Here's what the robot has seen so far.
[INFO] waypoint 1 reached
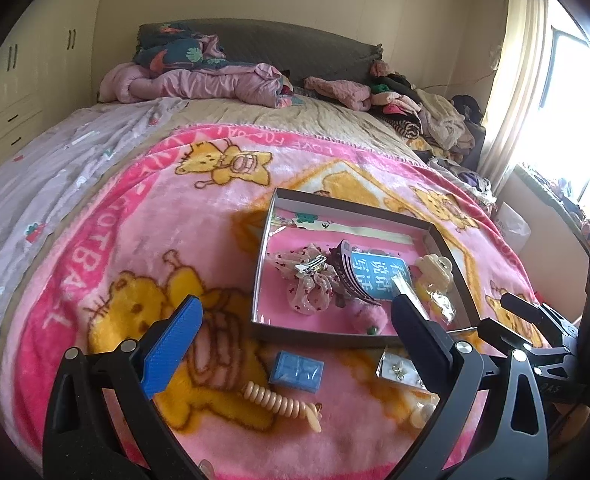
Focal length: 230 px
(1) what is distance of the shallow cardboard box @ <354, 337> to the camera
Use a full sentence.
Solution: From where the picture was taken, the shallow cardboard box @ <354, 337> is about 203 mm away.
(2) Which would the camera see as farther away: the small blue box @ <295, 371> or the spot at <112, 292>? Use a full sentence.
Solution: Checking the small blue box @ <295, 371> against the spot at <112, 292>, the farther from the camera turns out to be the spot at <112, 292>.
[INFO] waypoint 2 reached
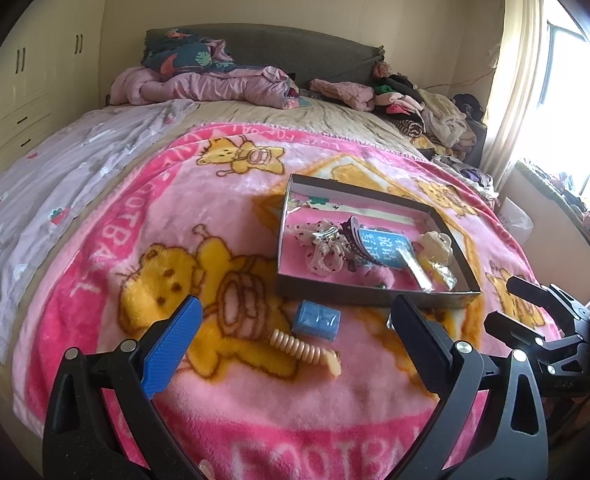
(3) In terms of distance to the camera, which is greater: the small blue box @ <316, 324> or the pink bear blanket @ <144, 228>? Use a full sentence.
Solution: Of the small blue box @ <316, 324> and the pink bear blanket @ <144, 228>, the more remote from the camera is the pink bear blanket.
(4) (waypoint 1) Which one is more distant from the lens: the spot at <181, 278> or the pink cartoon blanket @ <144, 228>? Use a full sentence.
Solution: Of the pair the spot at <181, 278> and the pink cartoon blanket @ <144, 228>, the one farther out is the pink cartoon blanket @ <144, 228>.
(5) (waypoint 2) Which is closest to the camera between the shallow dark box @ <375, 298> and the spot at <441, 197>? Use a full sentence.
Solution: In the comparison between the shallow dark box @ <375, 298> and the spot at <441, 197>, the closer to the camera is the shallow dark box @ <375, 298>.
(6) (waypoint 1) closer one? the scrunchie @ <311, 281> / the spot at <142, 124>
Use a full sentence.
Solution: Looking at the scrunchie @ <311, 281> and the spot at <142, 124>, the camera sits closer to the scrunchie @ <311, 281>.
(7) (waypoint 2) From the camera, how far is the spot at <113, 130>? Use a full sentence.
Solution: The camera is separated from the spot at <113, 130> by 597 mm.
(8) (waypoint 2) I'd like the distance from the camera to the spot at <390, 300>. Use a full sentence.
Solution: The estimated depth of the spot at <390, 300> from the camera is 255 mm.
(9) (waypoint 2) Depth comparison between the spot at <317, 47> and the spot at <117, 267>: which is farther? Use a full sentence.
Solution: Of the spot at <317, 47> and the spot at <117, 267>, the one farther from the camera is the spot at <317, 47>.
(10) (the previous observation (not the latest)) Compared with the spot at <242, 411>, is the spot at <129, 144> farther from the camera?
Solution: yep
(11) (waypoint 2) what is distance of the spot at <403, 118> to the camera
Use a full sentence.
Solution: The spot at <403, 118> appears at a camera distance of 1395 mm.
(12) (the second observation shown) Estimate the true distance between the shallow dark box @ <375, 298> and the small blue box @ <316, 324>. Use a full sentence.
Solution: The vector from the shallow dark box @ <375, 298> to the small blue box @ <316, 324> has a length of 81 mm.
